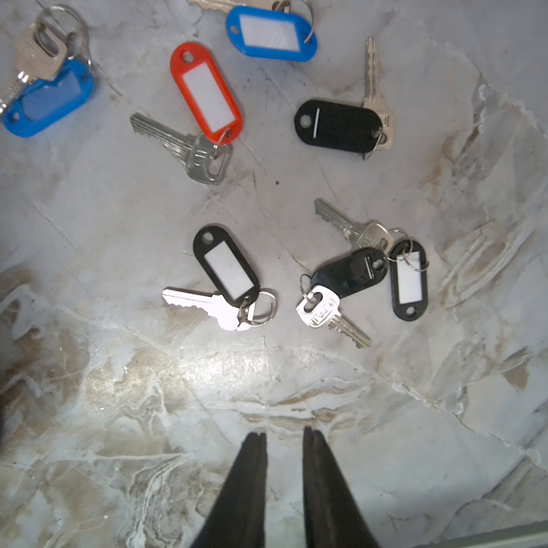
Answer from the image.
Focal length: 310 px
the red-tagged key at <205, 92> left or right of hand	Left
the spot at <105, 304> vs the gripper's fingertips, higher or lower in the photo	Higher
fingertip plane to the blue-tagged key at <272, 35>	0.119 m
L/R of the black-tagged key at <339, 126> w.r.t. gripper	Right
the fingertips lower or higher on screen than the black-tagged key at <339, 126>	Lower
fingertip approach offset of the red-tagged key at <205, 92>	0.116 m
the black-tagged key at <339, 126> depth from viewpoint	0.167 m
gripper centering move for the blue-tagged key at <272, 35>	0.008 m left, 0.117 m up
